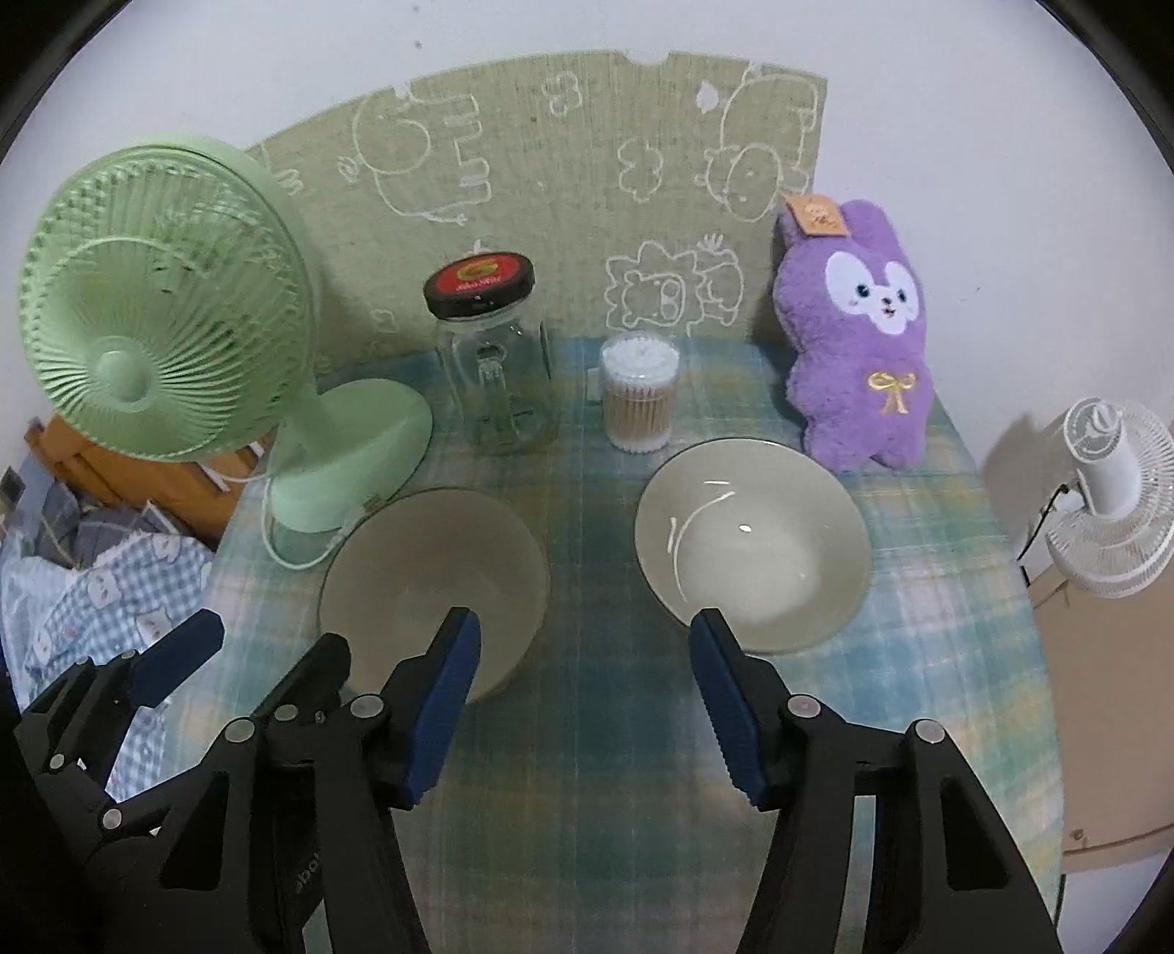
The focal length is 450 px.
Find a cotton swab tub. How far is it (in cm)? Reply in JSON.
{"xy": [639, 393], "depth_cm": 29.2}
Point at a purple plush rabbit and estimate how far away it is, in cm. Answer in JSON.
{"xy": [859, 338], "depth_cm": 26.1}
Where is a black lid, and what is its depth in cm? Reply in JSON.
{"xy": [480, 299], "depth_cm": 23.9}
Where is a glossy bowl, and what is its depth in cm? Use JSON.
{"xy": [753, 544], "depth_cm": 25.5}
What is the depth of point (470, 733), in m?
0.23
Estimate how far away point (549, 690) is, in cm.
24.3
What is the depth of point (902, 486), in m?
0.30
